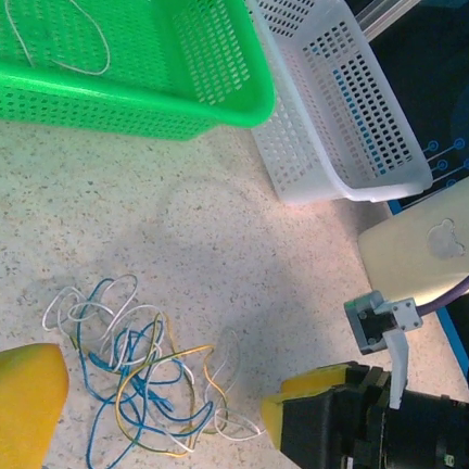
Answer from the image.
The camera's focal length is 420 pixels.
end effector to the green perforated plastic basket at column 193, row 85 axial:
0.42m
the green perforated plastic basket at column 193, row 85 sideways distance from gripper:
0.09m left
